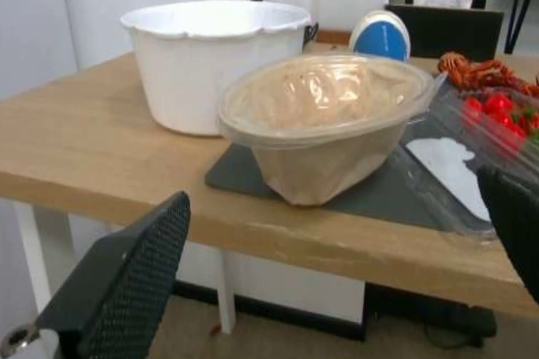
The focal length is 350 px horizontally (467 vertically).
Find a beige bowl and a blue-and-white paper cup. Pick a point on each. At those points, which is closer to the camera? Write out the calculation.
Beige bowl: pixel (277, 105), depth ≈ 32.0 cm
Blue-and-white paper cup: pixel (379, 34), depth ≈ 46.5 cm
Comparison: 32.0 < 46.5
Answer: beige bowl
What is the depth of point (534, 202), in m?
0.089
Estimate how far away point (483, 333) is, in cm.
114.6
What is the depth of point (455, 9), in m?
0.685
